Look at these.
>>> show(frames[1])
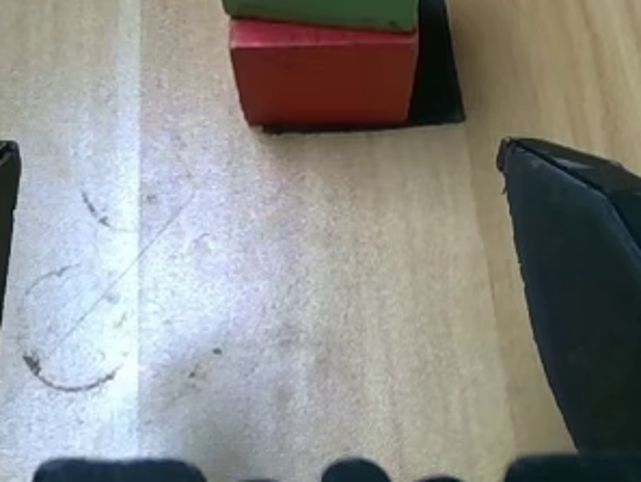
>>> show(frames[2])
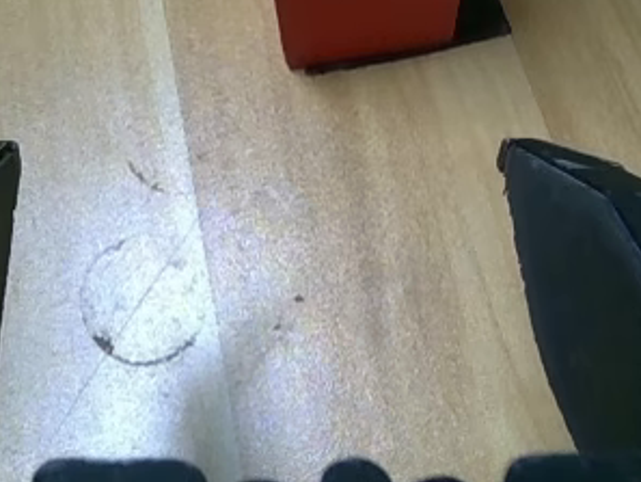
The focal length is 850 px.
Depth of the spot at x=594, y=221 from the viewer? 0.105 metres
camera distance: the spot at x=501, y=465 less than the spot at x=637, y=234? no
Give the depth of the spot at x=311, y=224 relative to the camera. 0.194 metres
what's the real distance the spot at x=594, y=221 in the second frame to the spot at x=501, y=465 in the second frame 0.083 metres
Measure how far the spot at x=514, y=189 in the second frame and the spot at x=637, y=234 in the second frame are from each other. 0.028 metres
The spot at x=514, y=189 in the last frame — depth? 0.126 metres
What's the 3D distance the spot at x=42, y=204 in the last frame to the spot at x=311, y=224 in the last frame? 0.065 metres
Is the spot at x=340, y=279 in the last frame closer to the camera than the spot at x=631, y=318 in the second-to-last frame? no
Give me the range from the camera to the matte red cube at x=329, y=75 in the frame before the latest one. 0.188 metres
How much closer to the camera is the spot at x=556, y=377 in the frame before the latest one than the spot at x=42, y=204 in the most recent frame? 0.083 metres
